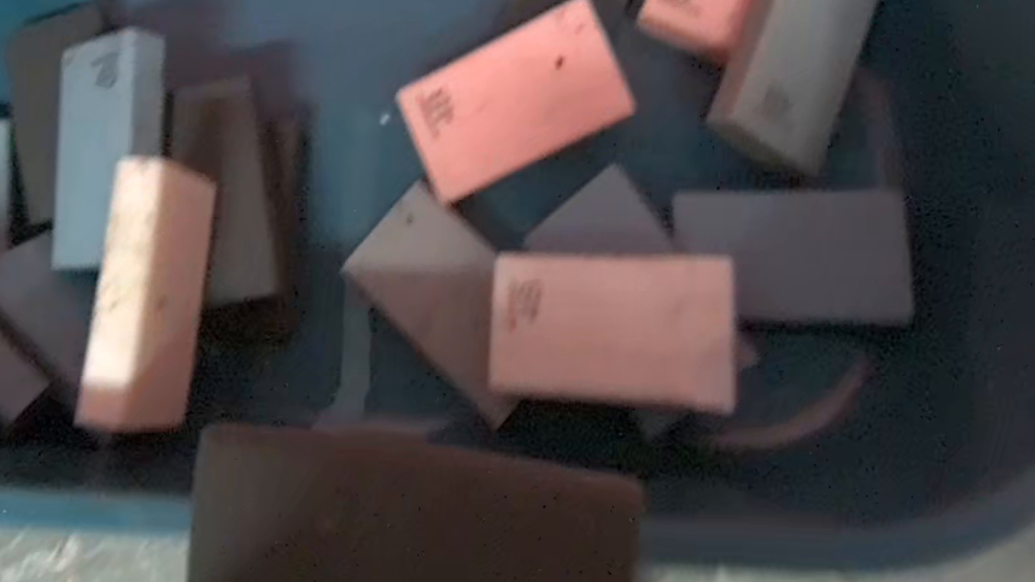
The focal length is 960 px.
The pale pink eraser at pixel x=533, y=91 is how far from the camera?
A. 111 mm
B. 352 mm
C. 198 mm
=> C
narrower than 10 mm, the pale pink eraser at pixel x=533, y=91?
A. No
B. Yes
=> A
Compute the real length of the pale pink eraser at pixel x=533, y=91.
A. 25 mm
B. 45 mm
C. 8 mm
D. 14 mm
=> B
